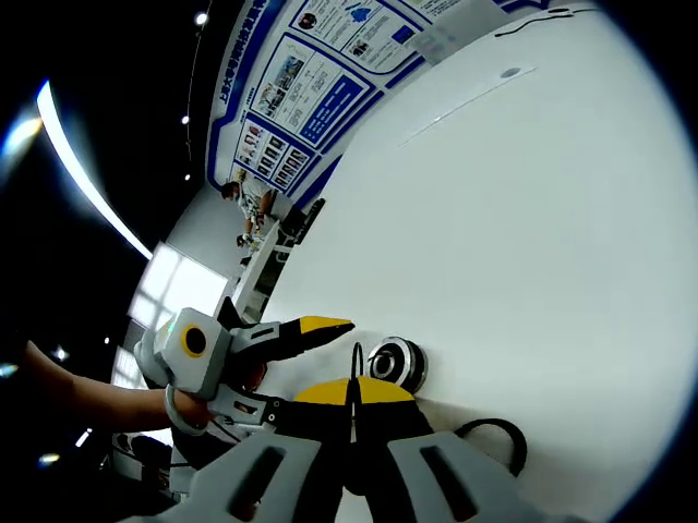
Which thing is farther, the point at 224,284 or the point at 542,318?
the point at 224,284

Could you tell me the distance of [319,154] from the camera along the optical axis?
8.894 feet

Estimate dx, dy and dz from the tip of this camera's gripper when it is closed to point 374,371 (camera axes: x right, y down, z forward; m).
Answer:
(0.010, 0.006, 0.017)

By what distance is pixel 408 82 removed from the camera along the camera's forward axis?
4.967 ft

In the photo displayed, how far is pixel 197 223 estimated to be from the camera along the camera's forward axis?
155.31 inches

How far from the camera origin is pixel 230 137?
271.4 cm

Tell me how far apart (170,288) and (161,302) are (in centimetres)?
35.2

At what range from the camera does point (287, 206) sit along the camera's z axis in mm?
2545

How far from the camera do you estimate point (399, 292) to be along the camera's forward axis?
20.1 cm

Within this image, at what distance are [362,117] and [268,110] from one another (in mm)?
1165

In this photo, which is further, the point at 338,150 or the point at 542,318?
the point at 338,150

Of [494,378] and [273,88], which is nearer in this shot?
[494,378]

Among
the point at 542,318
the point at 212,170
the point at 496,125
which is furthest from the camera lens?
the point at 212,170

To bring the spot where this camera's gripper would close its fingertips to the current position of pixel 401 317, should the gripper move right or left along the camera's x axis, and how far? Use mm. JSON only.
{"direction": "right", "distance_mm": 35}

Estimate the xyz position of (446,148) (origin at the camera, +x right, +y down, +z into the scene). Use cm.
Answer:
(12.0, -15.4, 25.1)

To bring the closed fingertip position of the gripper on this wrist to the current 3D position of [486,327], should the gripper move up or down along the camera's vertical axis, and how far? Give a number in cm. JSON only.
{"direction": "up", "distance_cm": 2.7}

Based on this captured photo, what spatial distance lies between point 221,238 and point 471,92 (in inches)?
190.27

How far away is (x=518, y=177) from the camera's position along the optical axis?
0.140m

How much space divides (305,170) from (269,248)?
1.613 meters

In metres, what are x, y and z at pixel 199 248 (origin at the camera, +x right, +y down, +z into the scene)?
(-3.110, -0.395, 3.883)

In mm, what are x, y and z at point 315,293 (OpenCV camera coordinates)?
(-60, 40, 359)

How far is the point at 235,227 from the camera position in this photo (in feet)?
14.068

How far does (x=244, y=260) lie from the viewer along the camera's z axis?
309.2cm

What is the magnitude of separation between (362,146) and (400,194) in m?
0.482

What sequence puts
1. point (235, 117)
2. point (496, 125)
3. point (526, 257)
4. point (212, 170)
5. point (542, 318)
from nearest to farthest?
point (542, 318)
point (526, 257)
point (496, 125)
point (235, 117)
point (212, 170)

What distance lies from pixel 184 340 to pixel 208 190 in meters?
5.354

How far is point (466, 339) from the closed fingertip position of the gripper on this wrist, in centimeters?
6.8
